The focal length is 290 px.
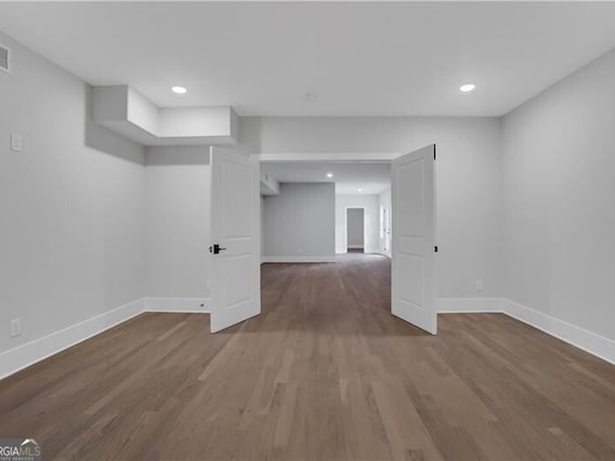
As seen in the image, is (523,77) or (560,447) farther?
(523,77)

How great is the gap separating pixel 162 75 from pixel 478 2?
2.78 m

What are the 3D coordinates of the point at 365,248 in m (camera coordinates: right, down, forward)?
(2.70, 0.83, 13.45)

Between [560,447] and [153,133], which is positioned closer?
[560,447]

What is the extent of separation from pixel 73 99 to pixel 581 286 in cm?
527

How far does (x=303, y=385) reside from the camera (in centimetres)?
214

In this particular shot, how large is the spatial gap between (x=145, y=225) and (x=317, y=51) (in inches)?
124

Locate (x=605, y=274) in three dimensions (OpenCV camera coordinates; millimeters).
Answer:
(2592, 381, 2431)

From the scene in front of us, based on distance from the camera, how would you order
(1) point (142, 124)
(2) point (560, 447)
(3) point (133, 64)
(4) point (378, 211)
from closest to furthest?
(2) point (560, 447) < (3) point (133, 64) < (1) point (142, 124) < (4) point (378, 211)

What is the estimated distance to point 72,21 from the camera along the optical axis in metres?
2.24

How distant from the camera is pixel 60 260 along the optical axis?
113 inches

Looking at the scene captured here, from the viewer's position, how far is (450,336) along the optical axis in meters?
3.07

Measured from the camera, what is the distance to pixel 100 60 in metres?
2.74

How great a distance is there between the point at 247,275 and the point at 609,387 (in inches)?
136

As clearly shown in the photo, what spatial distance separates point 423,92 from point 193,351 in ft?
11.8

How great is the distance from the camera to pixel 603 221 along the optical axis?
2.46 m

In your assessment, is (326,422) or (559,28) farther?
(559,28)

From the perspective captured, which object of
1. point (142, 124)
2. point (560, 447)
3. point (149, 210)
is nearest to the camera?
point (560, 447)

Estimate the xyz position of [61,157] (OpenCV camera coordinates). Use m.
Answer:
(-2.33, -0.69, 2.89)

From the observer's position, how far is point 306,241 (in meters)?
10.1

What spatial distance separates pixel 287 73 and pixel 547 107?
2.82 metres

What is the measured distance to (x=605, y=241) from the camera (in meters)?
2.44

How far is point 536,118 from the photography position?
3240mm
